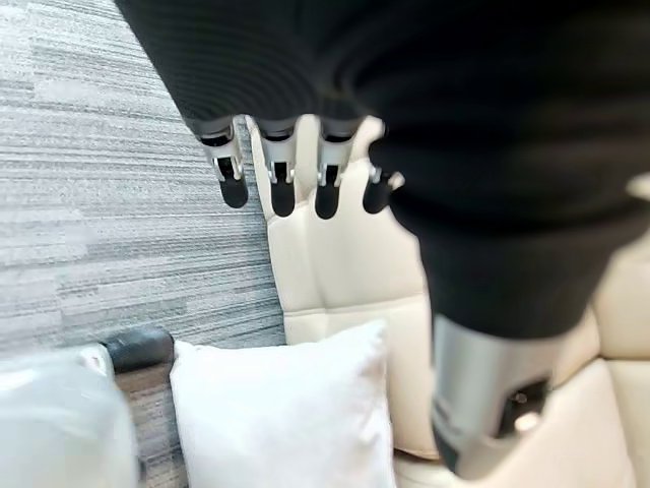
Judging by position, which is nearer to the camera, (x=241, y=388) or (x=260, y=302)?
(x=241, y=388)

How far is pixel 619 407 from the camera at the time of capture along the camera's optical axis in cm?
66.5

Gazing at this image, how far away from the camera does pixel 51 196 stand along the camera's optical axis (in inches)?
20.63

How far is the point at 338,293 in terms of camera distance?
1.620 ft

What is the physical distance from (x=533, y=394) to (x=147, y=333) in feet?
2.002

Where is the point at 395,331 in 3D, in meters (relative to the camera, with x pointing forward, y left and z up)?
(0.407, -0.083, -0.090)

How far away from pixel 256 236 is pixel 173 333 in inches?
10.00

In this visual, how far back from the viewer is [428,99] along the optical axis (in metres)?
0.051

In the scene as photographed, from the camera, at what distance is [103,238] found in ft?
1.815

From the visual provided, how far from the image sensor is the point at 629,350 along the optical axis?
651 mm

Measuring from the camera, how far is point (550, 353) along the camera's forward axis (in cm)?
6.9

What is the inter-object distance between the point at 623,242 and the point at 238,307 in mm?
652

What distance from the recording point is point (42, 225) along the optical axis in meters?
0.513

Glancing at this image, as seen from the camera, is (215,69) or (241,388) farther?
(241,388)

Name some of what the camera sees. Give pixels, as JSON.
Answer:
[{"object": "white cushion", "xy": [285, 412]}]

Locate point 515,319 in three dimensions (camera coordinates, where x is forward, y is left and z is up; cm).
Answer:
(6.2, -3.6, -1.1)

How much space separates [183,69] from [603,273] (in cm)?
9.9

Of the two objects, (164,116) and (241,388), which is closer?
(241,388)
